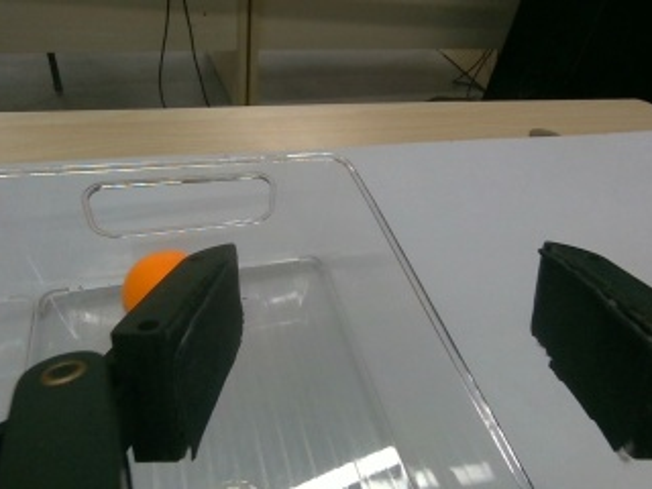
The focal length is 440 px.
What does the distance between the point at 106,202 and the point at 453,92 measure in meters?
2.08

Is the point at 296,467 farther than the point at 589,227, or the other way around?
the point at 589,227

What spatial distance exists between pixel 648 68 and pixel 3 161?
1.36m

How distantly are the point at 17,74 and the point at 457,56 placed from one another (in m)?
1.94

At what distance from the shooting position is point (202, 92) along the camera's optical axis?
1657mm

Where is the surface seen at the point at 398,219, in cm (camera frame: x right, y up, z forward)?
(5.2, 1.8, 31.3)

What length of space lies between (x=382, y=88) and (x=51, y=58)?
1284 mm

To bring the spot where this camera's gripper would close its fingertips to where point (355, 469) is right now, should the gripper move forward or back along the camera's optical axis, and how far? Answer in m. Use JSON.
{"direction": "forward", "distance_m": 0.082}

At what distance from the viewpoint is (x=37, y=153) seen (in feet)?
1.10

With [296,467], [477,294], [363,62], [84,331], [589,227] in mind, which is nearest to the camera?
[296,467]

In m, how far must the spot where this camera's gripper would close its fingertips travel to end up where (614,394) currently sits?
0.06

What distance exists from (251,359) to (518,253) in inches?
7.89

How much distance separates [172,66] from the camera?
1744 millimetres

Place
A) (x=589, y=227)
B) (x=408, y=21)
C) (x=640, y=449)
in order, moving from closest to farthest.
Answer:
(x=640, y=449)
(x=589, y=227)
(x=408, y=21)

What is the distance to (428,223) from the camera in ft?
1.04

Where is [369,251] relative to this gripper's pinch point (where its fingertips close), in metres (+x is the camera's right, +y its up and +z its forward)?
(0.014, 0.003, 0.173)

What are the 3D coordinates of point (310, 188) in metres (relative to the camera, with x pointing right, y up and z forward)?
(-0.008, 0.030, 0.237)

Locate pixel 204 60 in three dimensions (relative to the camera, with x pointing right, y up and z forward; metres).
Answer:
(-0.495, 0.755, 1.827)

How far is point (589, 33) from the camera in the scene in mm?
1229

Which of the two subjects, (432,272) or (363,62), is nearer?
(432,272)

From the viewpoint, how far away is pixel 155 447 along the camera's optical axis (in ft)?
0.23

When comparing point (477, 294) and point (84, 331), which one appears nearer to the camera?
point (84, 331)

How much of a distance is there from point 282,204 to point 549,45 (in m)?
1.37

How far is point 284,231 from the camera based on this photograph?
10.99 inches

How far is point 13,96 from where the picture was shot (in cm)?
149.7

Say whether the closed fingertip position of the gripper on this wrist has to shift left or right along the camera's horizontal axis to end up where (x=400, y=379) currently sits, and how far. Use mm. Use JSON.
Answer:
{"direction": "right", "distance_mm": 24}

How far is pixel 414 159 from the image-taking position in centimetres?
36.7
